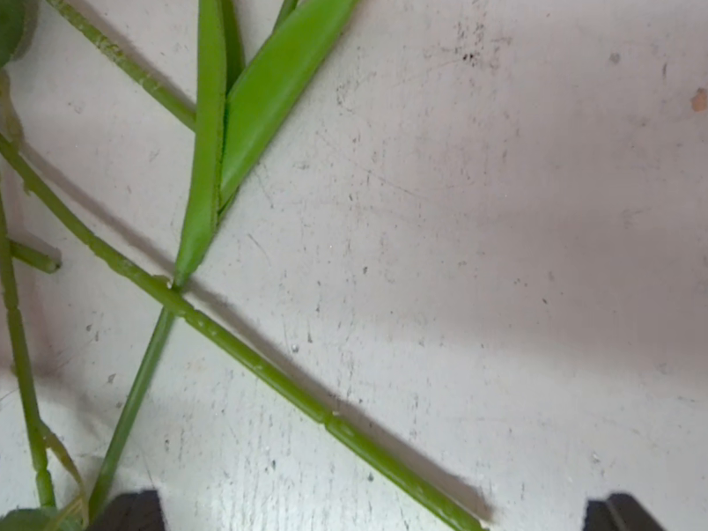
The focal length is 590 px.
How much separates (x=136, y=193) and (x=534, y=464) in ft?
0.55

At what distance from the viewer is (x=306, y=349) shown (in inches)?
8.20

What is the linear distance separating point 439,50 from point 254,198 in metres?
0.08

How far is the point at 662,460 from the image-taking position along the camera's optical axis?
171 millimetres

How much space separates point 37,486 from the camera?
0.766 feet

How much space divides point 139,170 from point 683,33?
0.20 meters

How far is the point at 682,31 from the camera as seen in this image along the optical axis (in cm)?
16.6

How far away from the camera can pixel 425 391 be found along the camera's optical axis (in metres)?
0.19

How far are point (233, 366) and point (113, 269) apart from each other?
0.06 m

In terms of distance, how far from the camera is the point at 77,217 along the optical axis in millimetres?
240

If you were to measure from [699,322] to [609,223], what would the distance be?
0.117 ft

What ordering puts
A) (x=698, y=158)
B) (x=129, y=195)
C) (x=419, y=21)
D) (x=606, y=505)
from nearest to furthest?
(x=606, y=505) < (x=698, y=158) < (x=419, y=21) < (x=129, y=195)

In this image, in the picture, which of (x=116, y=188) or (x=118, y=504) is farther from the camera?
(x=116, y=188)

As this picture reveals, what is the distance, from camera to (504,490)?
0.19 metres

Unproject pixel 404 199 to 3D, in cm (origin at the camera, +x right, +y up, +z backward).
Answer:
(1.7, 2.1, -19.6)

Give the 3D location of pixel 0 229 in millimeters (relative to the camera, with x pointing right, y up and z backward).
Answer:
(-141, 15, -245)

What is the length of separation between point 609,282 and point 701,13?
0.08 metres

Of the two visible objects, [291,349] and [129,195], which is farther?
[129,195]

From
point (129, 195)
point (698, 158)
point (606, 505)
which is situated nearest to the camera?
point (606, 505)

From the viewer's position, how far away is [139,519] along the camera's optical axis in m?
0.10

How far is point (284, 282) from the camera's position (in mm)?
211

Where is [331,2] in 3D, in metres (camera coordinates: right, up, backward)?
(-0.007, 0.082, -0.189)

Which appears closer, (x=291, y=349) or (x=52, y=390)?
(x=291, y=349)
